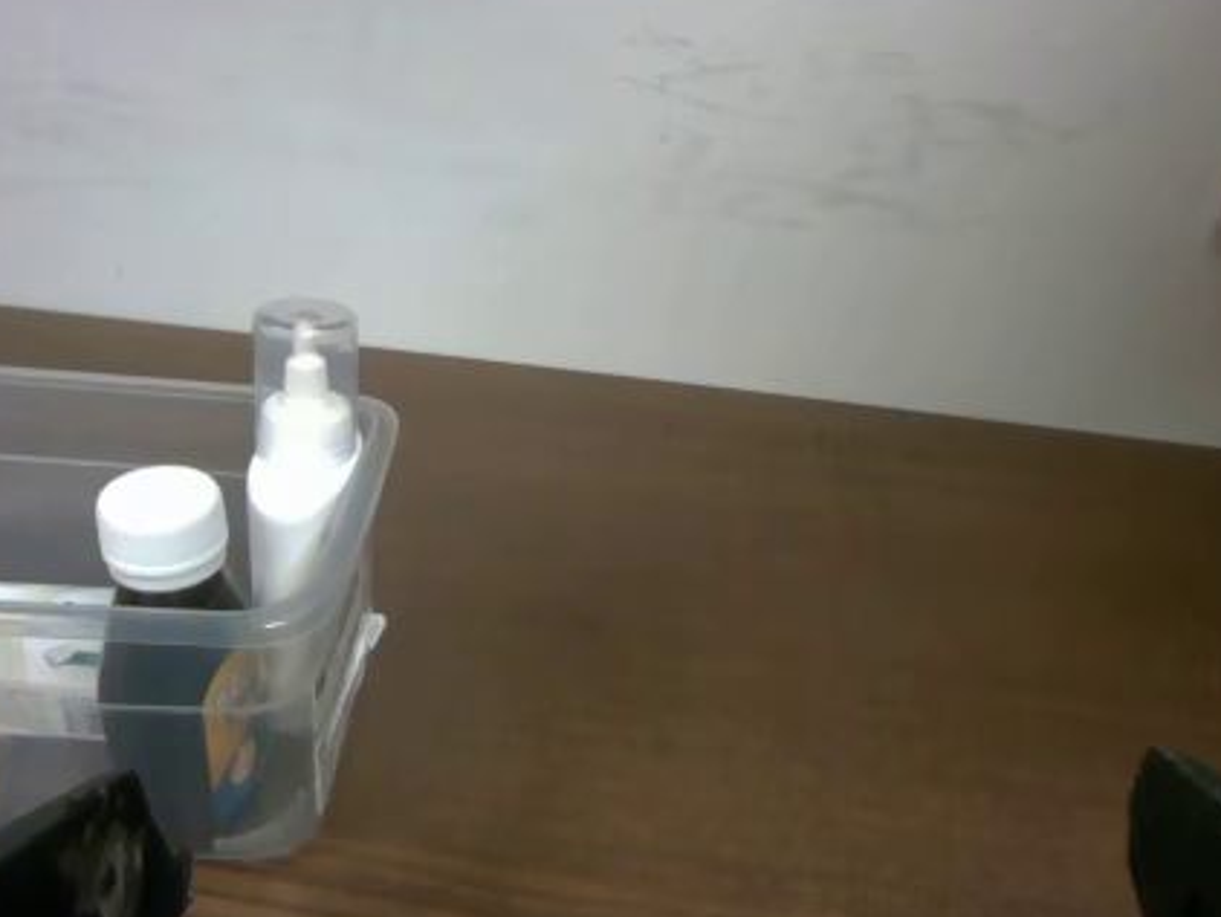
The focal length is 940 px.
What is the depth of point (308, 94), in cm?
57.6
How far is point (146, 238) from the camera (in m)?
0.621
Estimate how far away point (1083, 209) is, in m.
0.558
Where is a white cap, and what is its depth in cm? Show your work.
Position in the image: (160, 513)
Edge pixels: (162, 467), (162, 591)
Apparent span = 591 − 467 = 124 px
Real span ≈ 3.4 cm
Distance = focal length × real span ÷ apparent span = 940 × 3.4 ÷ 124 = 25.8 cm
